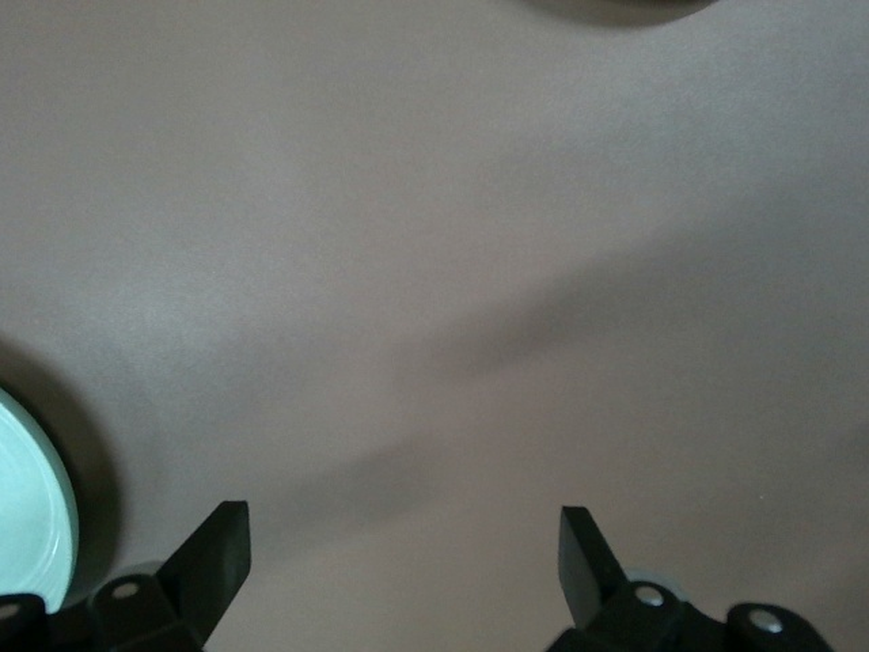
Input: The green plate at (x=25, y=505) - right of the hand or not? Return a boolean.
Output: false
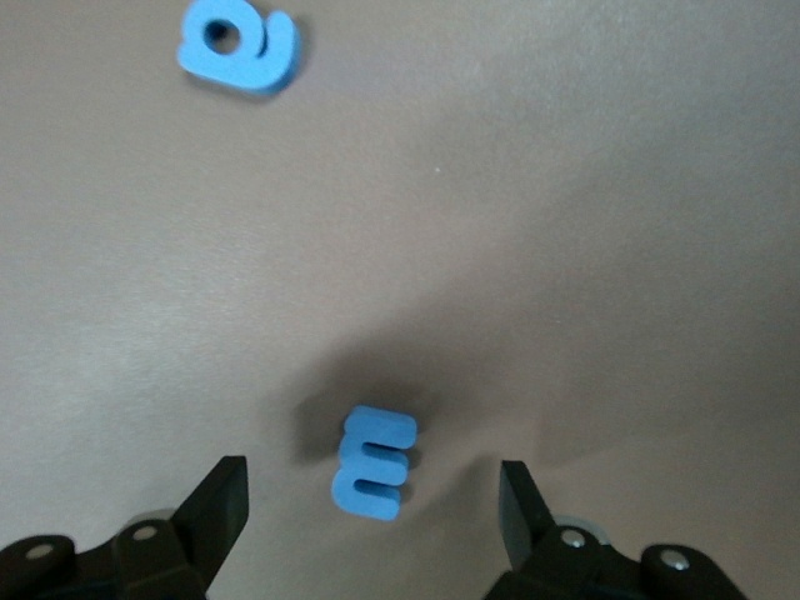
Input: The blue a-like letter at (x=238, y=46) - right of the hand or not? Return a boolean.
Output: false
